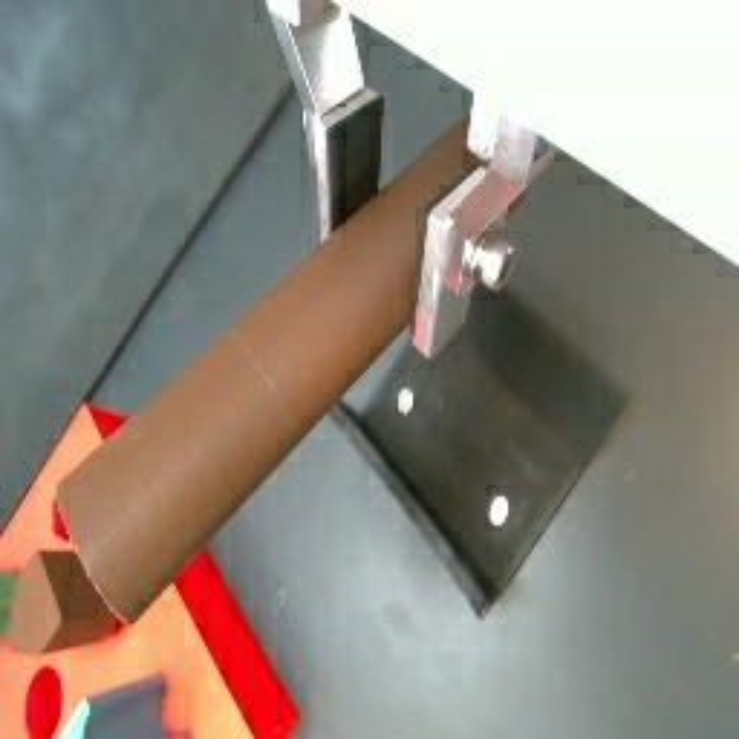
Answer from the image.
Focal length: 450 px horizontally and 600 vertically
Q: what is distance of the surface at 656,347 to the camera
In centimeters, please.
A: Close to 25.6 centimeters.
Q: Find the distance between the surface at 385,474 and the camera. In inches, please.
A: Close to 9.4 inches.
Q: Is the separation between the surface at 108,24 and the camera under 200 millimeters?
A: Nope.
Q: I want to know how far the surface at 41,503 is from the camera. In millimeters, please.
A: The depth is 336 millimeters.
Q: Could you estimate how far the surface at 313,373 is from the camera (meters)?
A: That's 0.132 meters.
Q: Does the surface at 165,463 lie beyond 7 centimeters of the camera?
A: Yep.
